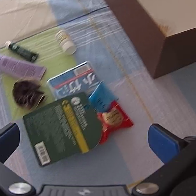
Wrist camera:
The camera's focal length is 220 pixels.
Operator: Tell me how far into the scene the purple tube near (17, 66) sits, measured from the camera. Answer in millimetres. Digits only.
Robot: 402
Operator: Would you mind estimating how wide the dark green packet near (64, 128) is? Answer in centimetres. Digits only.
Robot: 11.0
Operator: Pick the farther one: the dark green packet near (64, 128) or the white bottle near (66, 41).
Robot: white bottle
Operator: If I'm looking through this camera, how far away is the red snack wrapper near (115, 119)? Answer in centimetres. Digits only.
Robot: 32.1
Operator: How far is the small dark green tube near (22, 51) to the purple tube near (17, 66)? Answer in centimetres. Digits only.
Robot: 4.3
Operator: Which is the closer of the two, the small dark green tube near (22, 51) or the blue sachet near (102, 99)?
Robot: blue sachet
